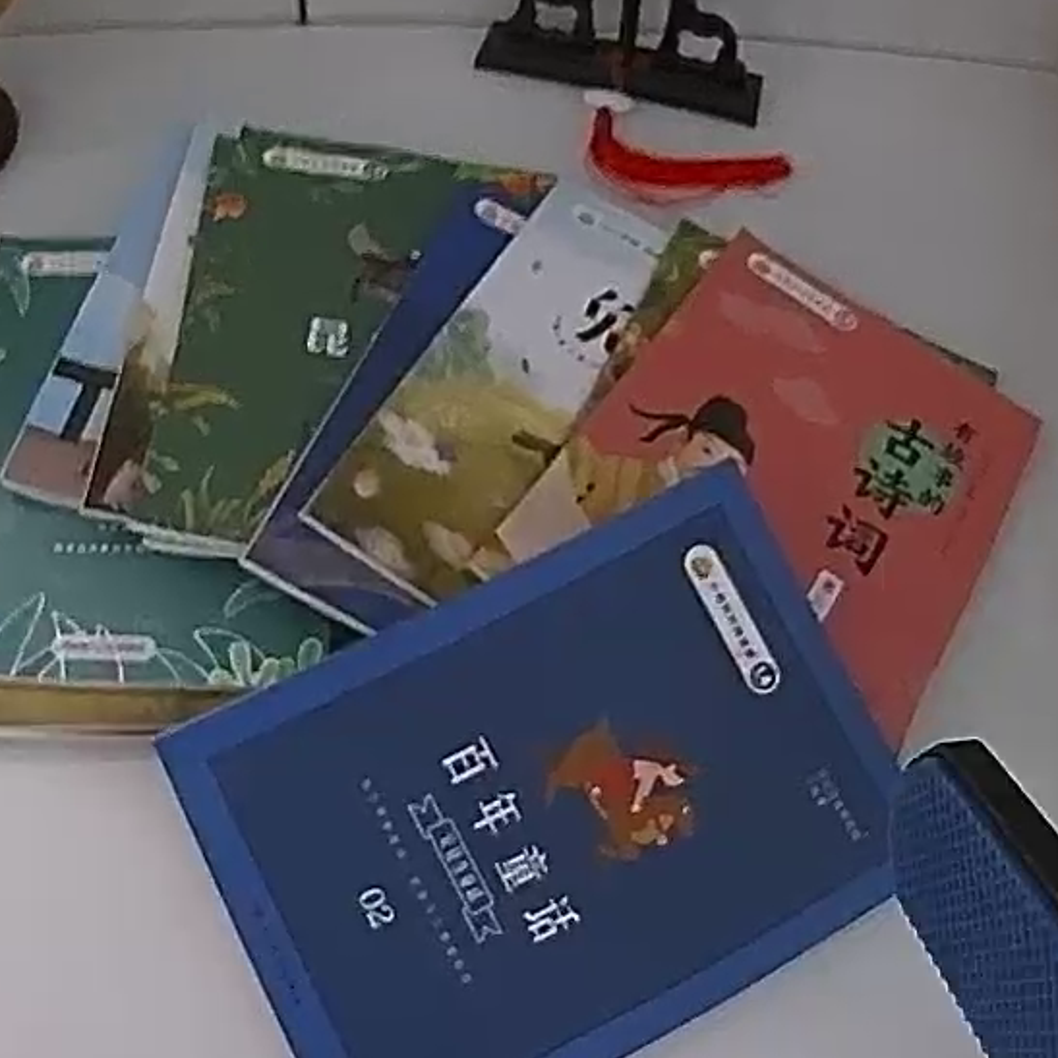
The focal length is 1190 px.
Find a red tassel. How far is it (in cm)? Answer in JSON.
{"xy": [645, 173], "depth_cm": 55.4}
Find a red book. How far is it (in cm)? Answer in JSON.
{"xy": [881, 451], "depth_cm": 44.1}
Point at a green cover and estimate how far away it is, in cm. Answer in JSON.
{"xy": [22, 610], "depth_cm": 40.4}
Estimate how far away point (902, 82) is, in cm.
61.1
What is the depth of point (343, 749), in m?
0.363
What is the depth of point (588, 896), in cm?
33.8
